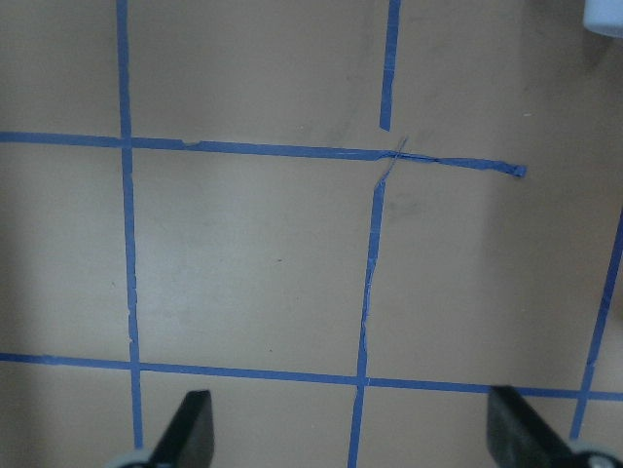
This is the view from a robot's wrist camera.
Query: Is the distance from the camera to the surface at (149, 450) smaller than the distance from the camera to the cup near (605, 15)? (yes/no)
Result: no
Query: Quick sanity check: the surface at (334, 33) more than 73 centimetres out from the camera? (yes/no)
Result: no
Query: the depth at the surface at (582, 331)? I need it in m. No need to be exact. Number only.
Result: 0.45
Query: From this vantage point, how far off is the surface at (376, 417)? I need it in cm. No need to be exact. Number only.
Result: 48
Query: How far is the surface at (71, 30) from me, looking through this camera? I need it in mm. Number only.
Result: 410
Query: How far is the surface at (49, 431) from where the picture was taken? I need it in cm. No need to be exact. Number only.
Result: 50
